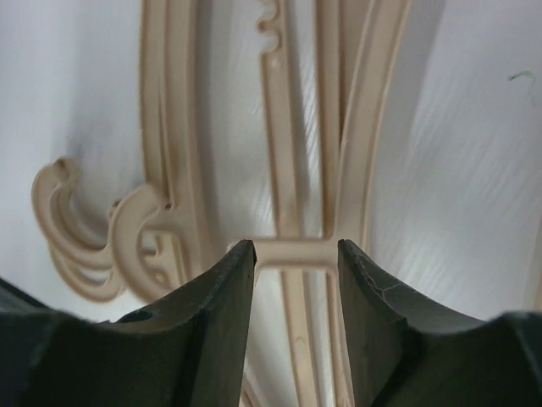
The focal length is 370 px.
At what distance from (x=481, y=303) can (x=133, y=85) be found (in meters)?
0.241

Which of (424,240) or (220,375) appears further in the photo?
(424,240)

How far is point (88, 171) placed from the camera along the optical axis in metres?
0.275

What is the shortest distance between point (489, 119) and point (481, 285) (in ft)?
0.284

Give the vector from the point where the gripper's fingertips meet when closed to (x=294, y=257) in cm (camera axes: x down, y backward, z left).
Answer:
(0.9, -3.1, -0.2)

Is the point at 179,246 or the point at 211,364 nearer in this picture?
the point at 211,364

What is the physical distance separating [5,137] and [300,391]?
295mm

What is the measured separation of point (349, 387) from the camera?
0.236 m

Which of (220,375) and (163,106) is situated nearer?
(220,375)

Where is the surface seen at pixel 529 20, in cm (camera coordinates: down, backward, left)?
(-7.6, -14.3, -10.8)

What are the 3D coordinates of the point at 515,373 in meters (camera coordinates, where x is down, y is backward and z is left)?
(0.016, -0.032, -0.023)

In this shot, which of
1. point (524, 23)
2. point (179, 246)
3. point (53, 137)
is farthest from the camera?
point (53, 137)

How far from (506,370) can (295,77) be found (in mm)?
176

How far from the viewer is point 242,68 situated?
0.200 meters

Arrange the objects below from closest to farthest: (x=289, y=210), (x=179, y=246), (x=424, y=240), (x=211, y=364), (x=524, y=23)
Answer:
(x=211, y=364) < (x=524, y=23) < (x=424, y=240) < (x=289, y=210) < (x=179, y=246)

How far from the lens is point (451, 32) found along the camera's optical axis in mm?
156

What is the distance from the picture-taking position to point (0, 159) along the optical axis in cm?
31.1

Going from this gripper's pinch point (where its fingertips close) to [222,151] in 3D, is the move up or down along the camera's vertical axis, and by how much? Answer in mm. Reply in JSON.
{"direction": "up", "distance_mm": 48}

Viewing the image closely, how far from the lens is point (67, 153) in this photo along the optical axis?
10.91 inches

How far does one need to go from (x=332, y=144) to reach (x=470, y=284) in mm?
105

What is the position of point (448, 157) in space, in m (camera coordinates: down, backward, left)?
(-0.023, -0.173, -0.087)

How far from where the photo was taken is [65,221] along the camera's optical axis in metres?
0.271

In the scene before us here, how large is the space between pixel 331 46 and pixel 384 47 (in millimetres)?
25

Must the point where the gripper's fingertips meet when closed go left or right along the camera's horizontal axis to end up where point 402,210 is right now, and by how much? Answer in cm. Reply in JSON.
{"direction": "right", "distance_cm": 6.0}

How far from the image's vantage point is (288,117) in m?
0.193

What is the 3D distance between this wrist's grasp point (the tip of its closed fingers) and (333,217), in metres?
0.061

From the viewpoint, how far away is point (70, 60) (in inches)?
9.77
